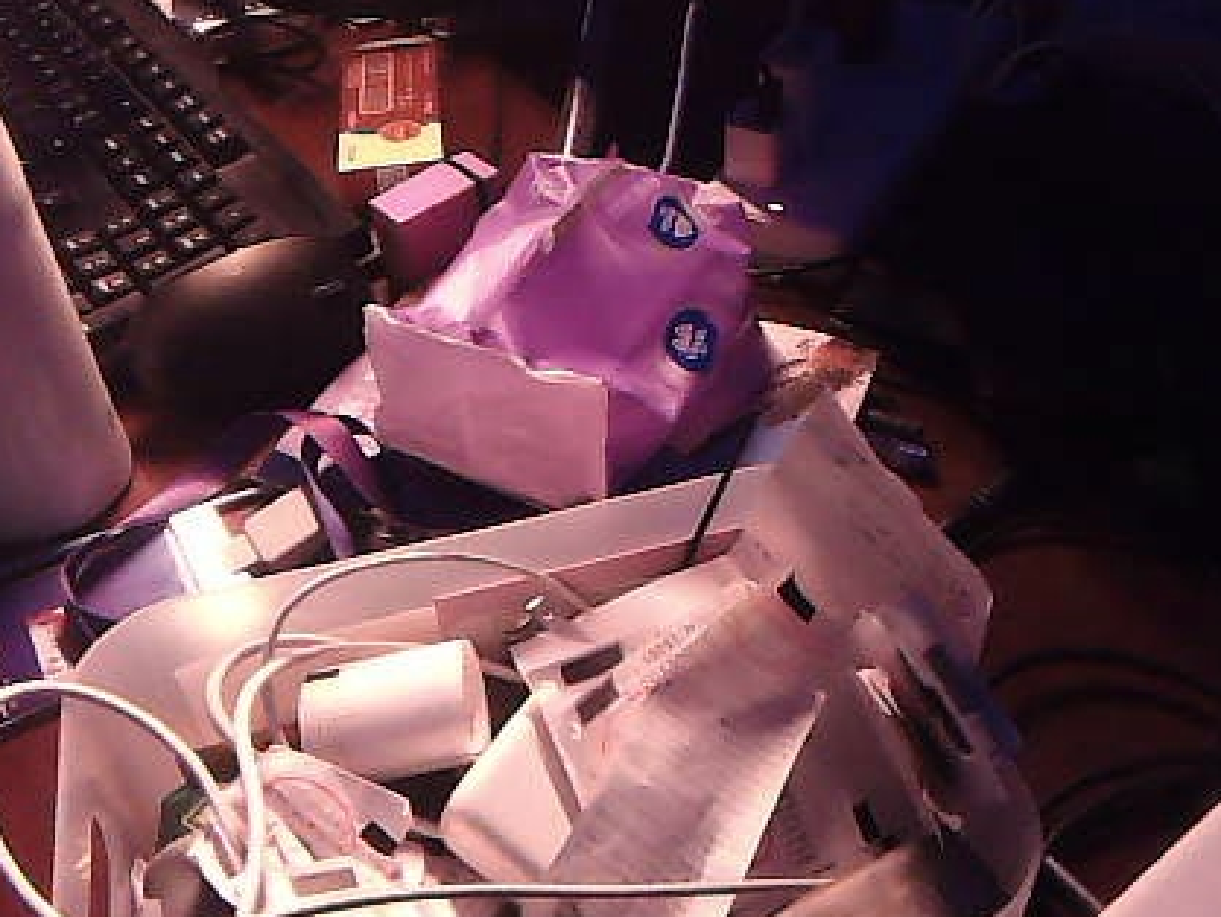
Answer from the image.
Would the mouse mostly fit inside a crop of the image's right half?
no

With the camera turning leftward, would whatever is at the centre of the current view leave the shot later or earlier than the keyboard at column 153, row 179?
earlier

